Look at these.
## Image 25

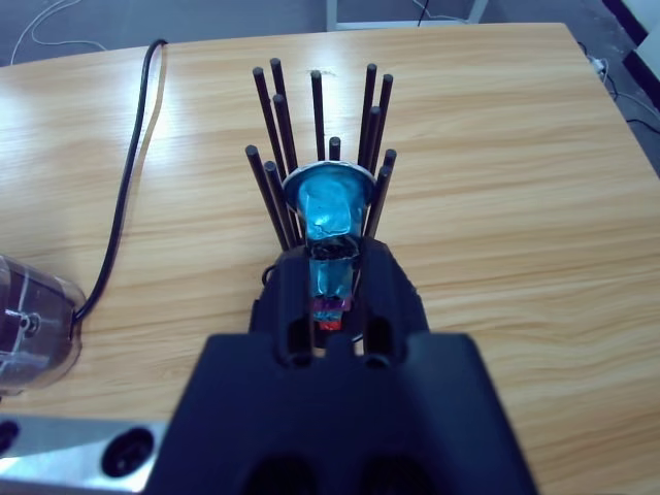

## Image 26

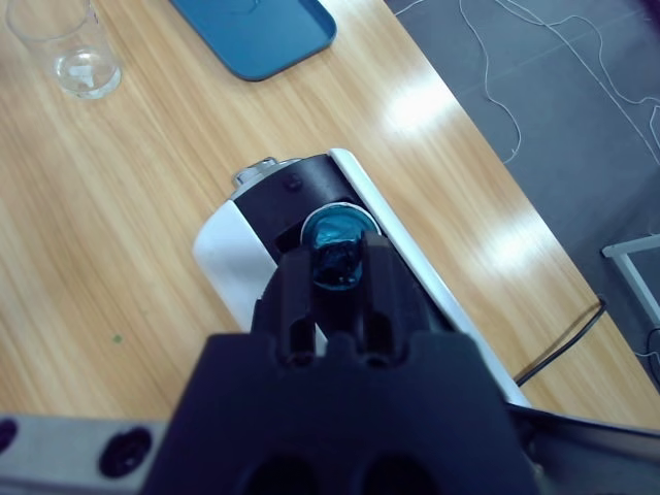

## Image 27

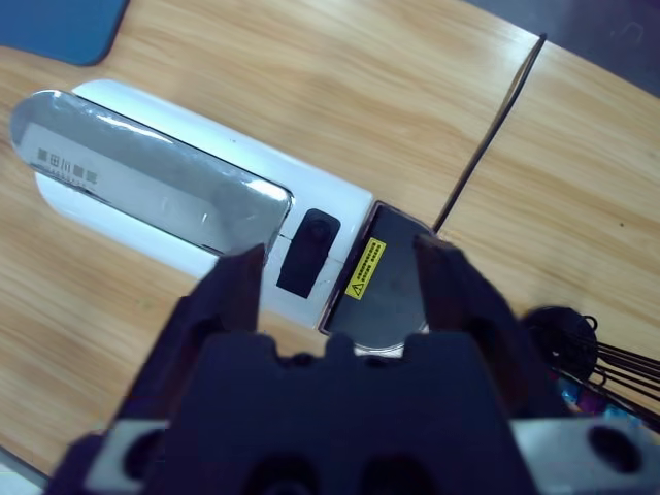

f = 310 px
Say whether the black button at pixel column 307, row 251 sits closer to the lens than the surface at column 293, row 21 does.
yes
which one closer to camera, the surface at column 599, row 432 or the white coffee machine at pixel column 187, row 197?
the surface at column 599, row 432
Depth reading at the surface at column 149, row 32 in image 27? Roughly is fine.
roughly 391 mm
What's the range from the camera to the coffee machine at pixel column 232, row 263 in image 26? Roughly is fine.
roughly 131 mm
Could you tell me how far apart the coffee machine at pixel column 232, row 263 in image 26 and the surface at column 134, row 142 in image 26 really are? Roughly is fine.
roughly 297 mm
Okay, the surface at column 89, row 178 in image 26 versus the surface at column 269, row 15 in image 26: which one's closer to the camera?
the surface at column 89, row 178 in image 26
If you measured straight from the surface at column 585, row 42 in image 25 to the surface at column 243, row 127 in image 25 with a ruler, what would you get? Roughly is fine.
roughly 2277 mm
